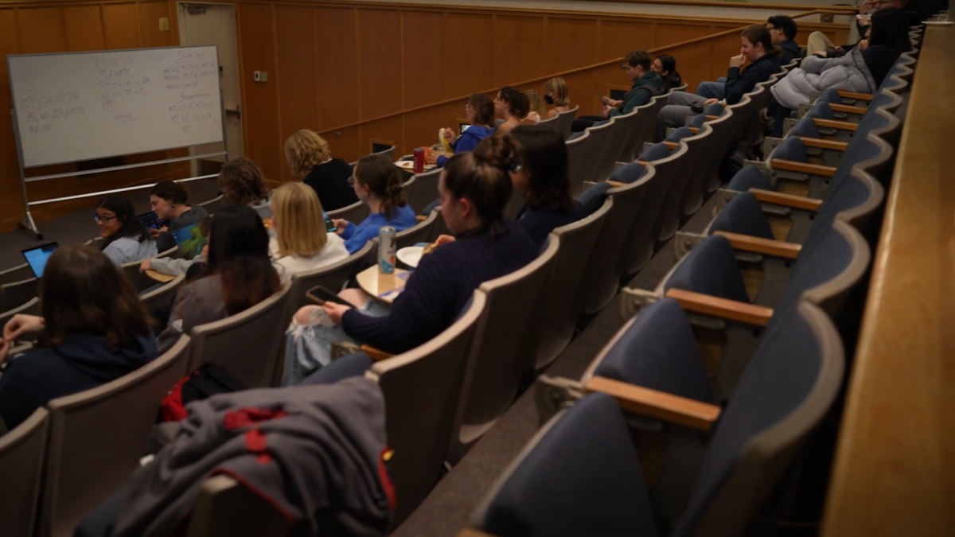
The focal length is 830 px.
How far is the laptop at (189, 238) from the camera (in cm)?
370.3
